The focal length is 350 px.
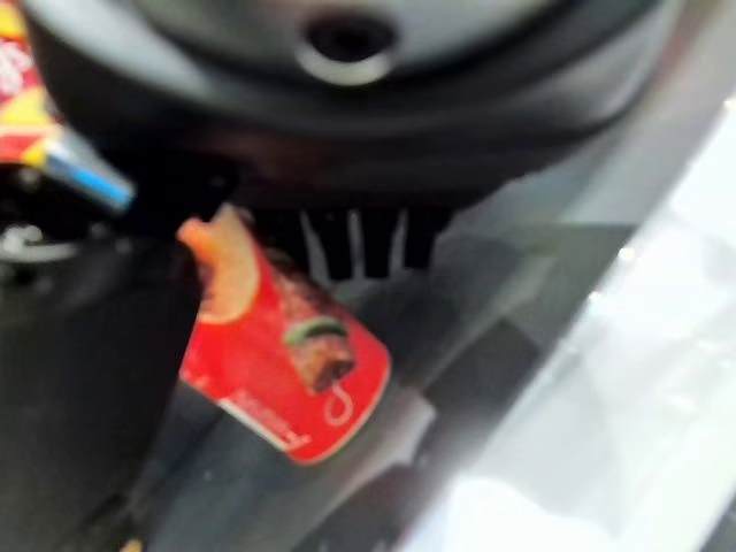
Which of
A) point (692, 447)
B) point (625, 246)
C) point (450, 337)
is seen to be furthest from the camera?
point (450, 337)

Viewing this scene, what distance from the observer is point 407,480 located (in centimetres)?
13.5

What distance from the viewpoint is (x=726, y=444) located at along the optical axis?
3.29 inches

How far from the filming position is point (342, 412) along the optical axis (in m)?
0.139

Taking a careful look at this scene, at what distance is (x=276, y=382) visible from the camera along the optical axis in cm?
12.8

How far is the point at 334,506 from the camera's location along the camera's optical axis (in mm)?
154

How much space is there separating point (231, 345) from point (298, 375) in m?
0.027

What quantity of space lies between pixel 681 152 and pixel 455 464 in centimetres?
15.0

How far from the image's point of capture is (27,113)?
9.3 centimetres

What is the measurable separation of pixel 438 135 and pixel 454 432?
0.113m

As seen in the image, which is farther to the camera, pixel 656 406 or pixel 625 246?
pixel 625 246

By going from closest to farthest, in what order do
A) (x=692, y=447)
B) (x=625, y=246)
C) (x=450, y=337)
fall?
(x=692, y=447), (x=625, y=246), (x=450, y=337)

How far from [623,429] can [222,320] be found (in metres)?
0.126

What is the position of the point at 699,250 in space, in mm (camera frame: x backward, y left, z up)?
(-108, -104, 12)

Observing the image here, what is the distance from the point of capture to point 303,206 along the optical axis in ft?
0.260

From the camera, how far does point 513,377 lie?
127mm

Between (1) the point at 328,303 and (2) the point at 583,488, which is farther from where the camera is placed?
(1) the point at 328,303

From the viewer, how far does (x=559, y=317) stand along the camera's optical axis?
12.9 centimetres

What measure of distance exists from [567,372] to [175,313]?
114 millimetres

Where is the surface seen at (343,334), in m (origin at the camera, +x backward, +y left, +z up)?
(-0.136, 0.009, -0.018)

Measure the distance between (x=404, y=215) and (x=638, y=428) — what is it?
0.091 m

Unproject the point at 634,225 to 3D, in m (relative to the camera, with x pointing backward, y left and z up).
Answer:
(-0.131, -0.101, 0.023)
